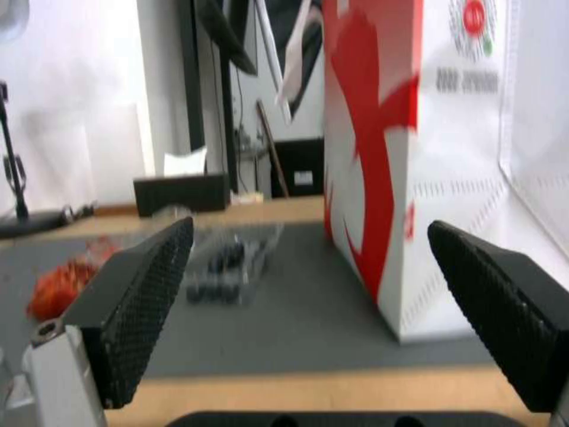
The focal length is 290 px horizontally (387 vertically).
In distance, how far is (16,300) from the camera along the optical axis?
1.240 ft

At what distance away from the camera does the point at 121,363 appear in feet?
0.236

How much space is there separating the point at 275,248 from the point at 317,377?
271 millimetres

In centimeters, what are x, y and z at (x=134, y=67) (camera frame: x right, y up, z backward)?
(-41.6, 30.6, -78.6)

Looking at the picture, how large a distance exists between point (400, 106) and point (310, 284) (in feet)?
0.644

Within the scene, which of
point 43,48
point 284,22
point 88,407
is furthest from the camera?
point 284,22

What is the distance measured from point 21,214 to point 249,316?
74.0 cm

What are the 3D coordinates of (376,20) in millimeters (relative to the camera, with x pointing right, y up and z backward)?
(77, 125, -243)

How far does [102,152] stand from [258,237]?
1.800 ft

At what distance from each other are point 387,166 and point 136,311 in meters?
0.215

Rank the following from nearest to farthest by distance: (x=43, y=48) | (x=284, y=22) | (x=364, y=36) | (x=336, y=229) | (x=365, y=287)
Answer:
(x=364, y=36), (x=365, y=287), (x=336, y=229), (x=43, y=48), (x=284, y=22)

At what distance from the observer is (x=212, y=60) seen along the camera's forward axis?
121.4cm

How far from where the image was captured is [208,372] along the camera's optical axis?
237 millimetres

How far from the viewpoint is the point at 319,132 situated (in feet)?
8.808

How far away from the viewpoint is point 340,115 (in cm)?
33.5

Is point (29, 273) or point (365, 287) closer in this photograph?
point (365, 287)

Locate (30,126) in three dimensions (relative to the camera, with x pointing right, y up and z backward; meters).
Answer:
(-0.729, 0.193, -0.815)

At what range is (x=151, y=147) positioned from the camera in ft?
2.697

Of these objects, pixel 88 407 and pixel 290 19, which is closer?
pixel 88 407

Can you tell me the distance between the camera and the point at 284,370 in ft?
0.759

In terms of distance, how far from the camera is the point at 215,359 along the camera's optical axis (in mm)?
249

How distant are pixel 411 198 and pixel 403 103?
55 millimetres

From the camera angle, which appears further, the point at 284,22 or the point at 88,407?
the point at 284,22
